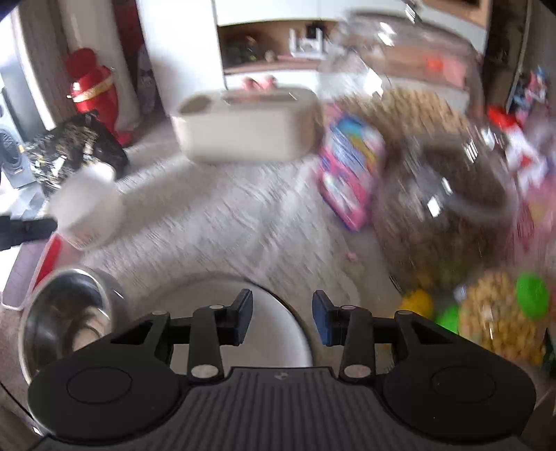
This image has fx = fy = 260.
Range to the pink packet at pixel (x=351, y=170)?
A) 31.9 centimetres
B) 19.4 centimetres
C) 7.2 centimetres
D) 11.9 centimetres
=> A
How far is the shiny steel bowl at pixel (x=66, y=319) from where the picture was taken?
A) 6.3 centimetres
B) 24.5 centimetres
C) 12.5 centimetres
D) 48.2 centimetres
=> B
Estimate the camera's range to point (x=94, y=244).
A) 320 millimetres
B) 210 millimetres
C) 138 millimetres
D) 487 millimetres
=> A
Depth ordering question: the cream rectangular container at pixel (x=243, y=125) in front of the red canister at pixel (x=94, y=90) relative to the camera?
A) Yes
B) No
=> A
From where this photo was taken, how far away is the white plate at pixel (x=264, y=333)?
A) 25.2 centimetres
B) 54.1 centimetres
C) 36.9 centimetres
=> A
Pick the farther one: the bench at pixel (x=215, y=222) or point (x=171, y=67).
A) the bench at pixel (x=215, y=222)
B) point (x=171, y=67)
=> B
